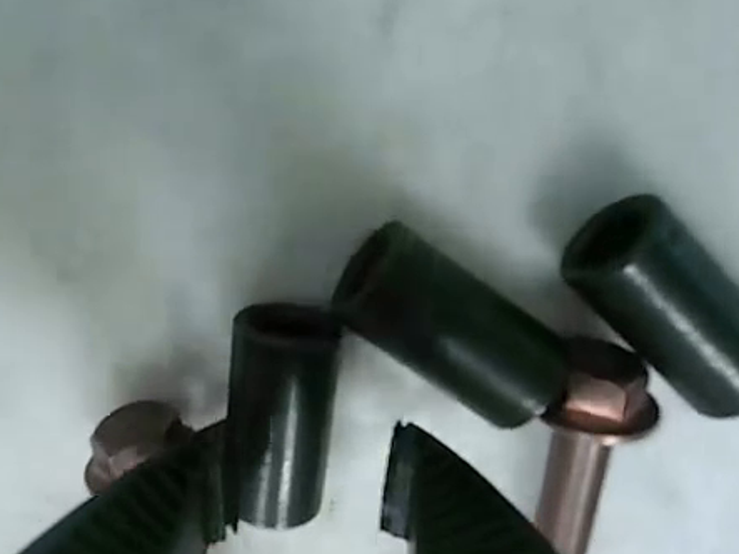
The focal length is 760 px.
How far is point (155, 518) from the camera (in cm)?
10.4
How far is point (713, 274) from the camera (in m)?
0.127
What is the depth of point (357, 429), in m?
0.148
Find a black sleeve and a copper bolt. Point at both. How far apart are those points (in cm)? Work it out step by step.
Black sleeve: pixel (286, 433), depth: about 13.1 cm
Copper bolt: pixel (584, 453), depth: about 13.9 cm
Gap in the image plane: about 5.5 cm
Depth gap = 13.9 - 13.1 = 0.8 cm
Distance = sqrt(gap in the image plane^2 + depth gap^2) = sqrt(5.5^2 + 0.8^2) = 5.6 cm
